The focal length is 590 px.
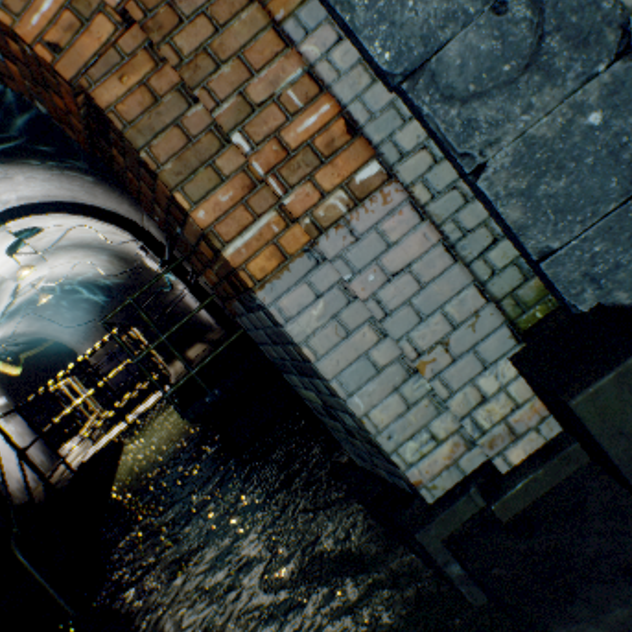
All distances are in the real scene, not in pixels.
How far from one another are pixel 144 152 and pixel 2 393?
43.0ft

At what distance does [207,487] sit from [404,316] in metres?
5.57

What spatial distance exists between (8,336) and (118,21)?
63.3 ft

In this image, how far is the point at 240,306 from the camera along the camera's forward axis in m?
2.70

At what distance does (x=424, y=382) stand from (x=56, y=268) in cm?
1490

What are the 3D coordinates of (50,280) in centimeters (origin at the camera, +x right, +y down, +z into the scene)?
(-739, -101, 1606)

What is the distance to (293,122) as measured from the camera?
1.99 m

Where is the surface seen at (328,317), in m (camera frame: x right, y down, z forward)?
(0.04, 0.00, 2.26)

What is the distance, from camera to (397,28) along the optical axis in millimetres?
1858

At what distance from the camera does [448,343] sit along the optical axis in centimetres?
213

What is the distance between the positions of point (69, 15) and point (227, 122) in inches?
27.4

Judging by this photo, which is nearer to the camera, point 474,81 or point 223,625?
point 474,81

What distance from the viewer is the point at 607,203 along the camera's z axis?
1.96m

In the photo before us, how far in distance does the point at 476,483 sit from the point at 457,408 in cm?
33

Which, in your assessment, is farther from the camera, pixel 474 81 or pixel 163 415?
pixel 163 415

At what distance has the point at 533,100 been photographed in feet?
6.21

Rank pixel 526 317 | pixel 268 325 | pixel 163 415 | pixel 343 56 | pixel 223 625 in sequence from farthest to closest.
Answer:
pixel 163 415
pixel 223 625
pixel 268 325
pixel 526 317
pixel 343 56

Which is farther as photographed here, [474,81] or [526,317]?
[526,317]

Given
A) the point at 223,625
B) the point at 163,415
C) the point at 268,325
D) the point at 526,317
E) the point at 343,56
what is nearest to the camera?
the point at 343,56

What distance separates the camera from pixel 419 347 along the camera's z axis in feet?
7.00

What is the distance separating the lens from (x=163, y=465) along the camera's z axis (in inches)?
393

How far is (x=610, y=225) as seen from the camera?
6.47ft

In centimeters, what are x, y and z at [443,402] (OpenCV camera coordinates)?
(49, 33, 234)
